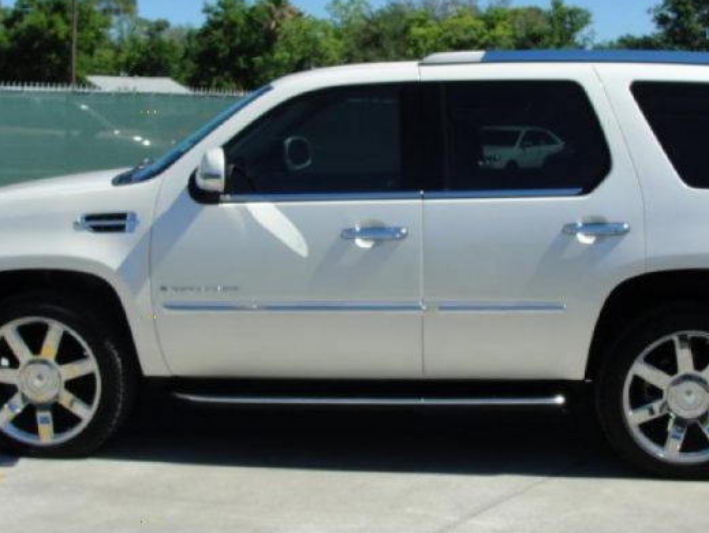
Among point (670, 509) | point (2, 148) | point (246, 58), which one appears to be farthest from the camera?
point (246, 58)

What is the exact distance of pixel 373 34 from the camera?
71.0 metres

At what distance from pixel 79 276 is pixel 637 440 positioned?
2782 millimetres

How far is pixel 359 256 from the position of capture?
17.9ft

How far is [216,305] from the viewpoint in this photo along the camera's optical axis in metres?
5.56

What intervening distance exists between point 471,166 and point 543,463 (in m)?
1.54

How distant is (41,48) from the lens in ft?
234

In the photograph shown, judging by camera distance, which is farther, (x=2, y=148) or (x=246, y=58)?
(x=246, y=58)

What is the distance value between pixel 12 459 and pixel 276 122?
2098mm

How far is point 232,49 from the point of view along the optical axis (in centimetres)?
7094

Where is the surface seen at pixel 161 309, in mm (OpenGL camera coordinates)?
(-907, -202, -5604)

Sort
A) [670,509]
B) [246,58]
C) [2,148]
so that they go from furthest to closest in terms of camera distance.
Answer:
[246,58], [2,148], [670,509]

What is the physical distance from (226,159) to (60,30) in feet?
222

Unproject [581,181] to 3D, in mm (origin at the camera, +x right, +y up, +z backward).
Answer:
(1056, 398, -5428)

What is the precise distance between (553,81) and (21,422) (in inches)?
121

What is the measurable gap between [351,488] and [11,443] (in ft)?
5.61

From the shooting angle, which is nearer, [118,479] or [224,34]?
[118,479]

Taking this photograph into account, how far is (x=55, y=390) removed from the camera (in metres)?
5.78

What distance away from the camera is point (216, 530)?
4.93 m

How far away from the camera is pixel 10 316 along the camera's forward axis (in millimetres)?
5752

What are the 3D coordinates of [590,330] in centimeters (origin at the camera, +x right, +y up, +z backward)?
(110, -30, -542)

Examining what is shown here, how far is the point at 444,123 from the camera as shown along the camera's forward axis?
5565 mm
